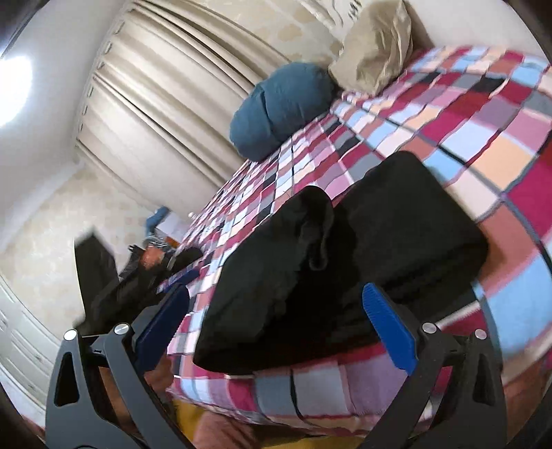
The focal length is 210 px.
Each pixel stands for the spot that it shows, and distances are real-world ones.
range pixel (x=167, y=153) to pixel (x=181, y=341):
172.5 cm.
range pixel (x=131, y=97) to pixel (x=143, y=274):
209.2 cm.
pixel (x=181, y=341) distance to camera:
44.0 cm.
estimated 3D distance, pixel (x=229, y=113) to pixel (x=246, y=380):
173.6 cm.
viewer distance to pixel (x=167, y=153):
168.3 cm.
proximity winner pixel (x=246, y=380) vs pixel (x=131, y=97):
Pixel (x=246, y=380).
